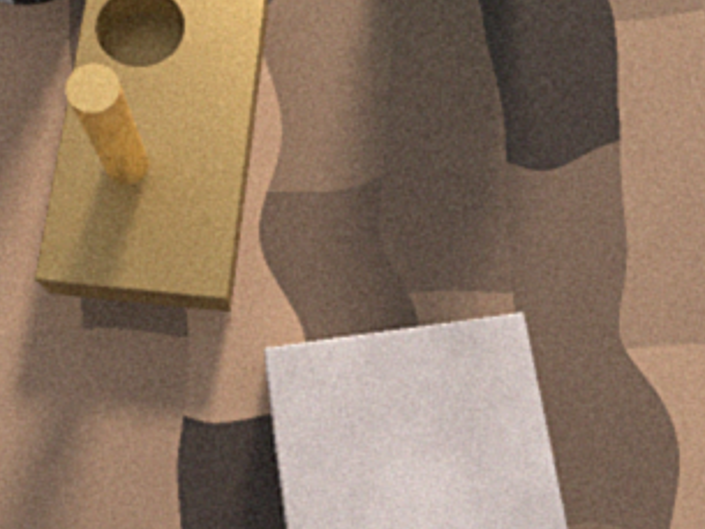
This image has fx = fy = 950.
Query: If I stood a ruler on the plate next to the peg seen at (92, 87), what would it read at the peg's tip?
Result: ~2.7 inches.
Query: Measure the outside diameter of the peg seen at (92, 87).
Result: ~0.7 inches.
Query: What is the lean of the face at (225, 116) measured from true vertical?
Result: ~90 deg.
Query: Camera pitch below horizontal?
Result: ~75 deg.
